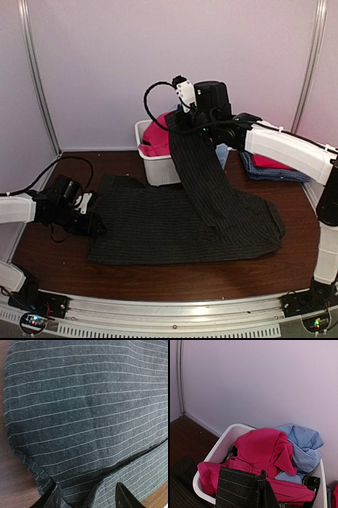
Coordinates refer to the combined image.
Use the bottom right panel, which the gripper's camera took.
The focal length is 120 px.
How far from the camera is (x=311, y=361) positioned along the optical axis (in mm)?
269

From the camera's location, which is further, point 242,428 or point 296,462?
point 242,428

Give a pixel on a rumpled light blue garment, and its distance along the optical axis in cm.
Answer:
[303, 445], 36.7 cm

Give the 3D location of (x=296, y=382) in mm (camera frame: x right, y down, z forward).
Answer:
(125, -122, 318)

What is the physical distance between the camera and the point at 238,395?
0.436 m

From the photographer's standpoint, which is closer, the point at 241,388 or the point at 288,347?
the point at 288,347

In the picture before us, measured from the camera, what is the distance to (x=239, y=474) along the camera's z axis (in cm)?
10.3

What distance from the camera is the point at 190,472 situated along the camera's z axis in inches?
15.28

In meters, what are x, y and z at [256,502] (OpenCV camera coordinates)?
(0.001, 0.048, 0.062)

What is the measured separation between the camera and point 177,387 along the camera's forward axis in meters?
0.577

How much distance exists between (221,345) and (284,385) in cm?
27.7

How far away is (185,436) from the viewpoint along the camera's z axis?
520mm

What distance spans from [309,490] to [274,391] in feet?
1.045

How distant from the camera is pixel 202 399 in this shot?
1.800 ft

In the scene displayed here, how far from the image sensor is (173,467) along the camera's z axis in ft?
1.250

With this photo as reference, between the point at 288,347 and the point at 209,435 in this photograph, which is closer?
the point at 288,347

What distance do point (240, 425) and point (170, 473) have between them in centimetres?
34.0

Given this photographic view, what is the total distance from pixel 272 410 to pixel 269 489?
0.341m

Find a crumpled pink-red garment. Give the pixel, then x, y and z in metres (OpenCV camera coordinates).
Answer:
(261, 448), at (0.024, 0.082, 0.391)
